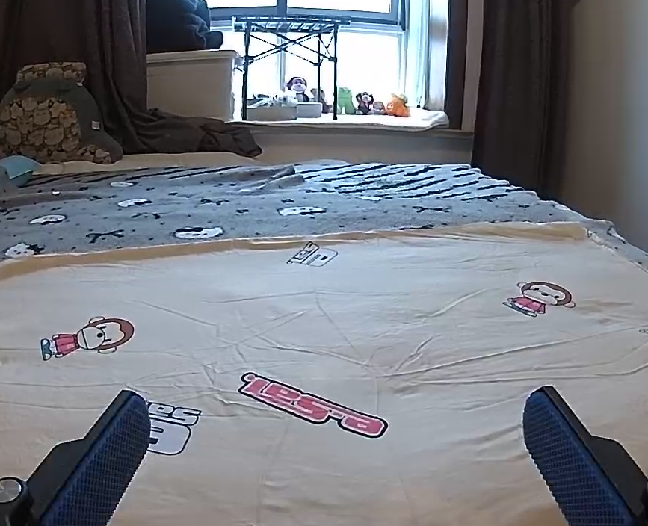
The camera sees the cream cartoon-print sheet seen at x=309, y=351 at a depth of 1.6 ft.
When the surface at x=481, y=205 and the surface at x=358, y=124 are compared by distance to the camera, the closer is the surface at x=481, y=205.
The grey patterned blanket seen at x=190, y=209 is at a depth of 3.2 ft.
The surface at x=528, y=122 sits 5.8 ft from the camera.
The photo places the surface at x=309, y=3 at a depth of 7.7 ft.
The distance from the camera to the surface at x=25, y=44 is 4.8 ft.
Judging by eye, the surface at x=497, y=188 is 4.0 ft from the camera.
